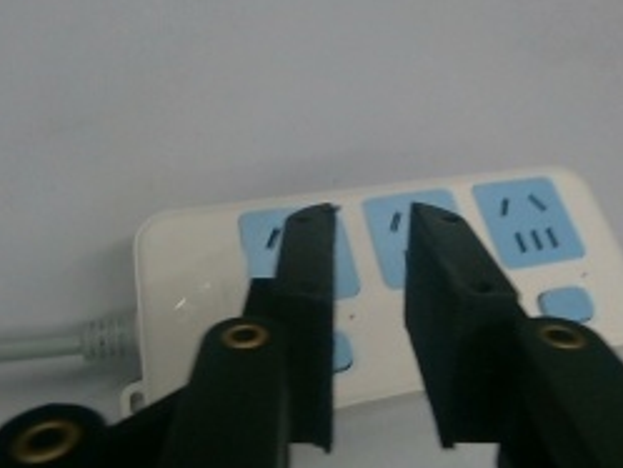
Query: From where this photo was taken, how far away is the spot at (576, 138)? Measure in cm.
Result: Maybe 25.5 centimeters.
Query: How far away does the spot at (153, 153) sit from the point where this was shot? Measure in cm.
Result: About 22.3 centimeters from the camera.
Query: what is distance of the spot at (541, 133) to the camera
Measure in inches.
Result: 10.0 inches, roughly.
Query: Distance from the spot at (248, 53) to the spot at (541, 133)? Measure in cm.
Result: Around 14.4 centimeters, point to point.
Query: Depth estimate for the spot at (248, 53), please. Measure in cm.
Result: The spot at (248, 53) sits about 25.4 centimeters away.
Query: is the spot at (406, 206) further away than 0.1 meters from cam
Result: yes
